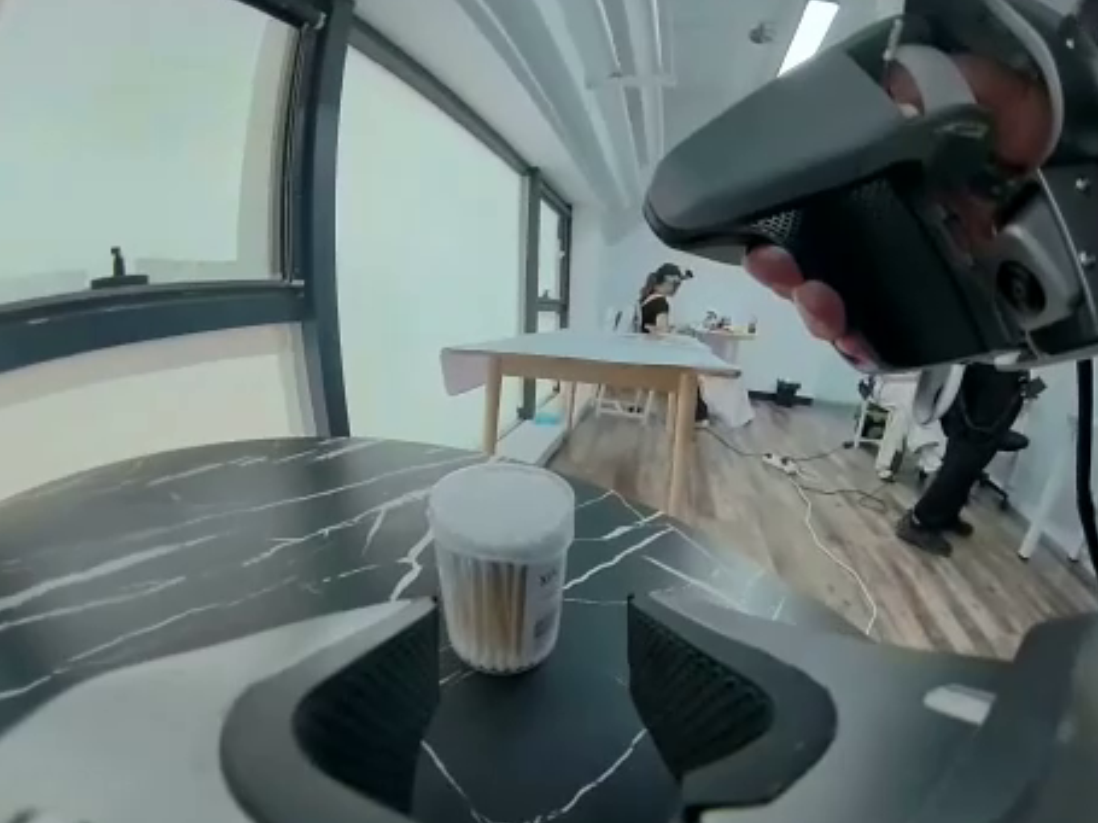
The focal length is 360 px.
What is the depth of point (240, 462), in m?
0.312
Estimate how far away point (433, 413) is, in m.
1.547
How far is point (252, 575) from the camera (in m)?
0.176
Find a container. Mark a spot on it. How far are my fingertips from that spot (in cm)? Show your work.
Where the fingertips would meet: at (557, 589), depth ≈ 11.0 cm
Container: at (503, 568), depth ≈ 12.0 cm
Forward = object depth - fingertip depth = 12.0 - 11.0 = 1.0 cm
Right of the fingertips ≈ -1.8 cm
Down from the fingertips ≈ -0.3 cm
Distance = √(forward² + right² + down²) = √(1.0² + (-1.8)² + (-0.3)²) = 2.1 cm
